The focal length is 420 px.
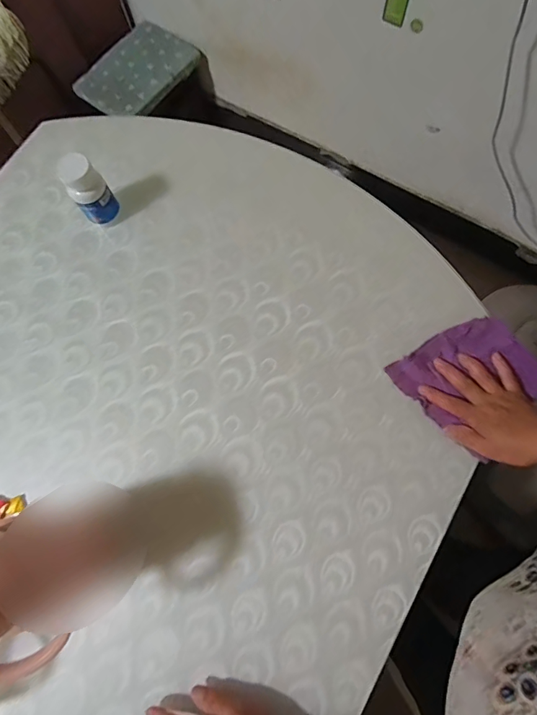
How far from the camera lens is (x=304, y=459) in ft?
1.801

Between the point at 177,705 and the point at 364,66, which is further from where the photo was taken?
the point at 364,66

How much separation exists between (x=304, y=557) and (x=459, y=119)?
1089 millimetres

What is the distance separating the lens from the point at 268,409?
566 mm

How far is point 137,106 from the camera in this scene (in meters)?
1.297

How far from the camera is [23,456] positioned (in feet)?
1.886

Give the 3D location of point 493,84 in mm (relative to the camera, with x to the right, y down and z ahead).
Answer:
(498, -605, 927)

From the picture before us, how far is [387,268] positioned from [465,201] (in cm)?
83.9

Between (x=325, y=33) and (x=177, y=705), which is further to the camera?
(x=325, y=33)

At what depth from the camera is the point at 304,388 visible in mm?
569

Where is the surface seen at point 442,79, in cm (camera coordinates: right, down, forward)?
(41.5, -66.4, 99.9)

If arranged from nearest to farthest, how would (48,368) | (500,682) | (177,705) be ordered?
(500,682) < (177,705) < (48,368)

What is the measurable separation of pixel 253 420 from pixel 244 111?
1299 millimetres

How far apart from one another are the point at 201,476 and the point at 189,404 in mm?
98

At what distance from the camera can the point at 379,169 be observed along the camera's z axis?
1.355 metres

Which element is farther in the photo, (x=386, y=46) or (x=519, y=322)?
(x=519, y=322)

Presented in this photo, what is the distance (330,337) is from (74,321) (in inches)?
14.64

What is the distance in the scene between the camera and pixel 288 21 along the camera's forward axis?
3.609ft

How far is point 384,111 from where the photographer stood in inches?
46.04

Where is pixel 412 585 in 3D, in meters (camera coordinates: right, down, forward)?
(0.174, 0.274, 0.504)

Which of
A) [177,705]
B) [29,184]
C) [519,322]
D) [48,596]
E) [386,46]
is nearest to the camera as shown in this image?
[48,596]

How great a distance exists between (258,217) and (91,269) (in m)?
0.264

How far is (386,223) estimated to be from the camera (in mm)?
622
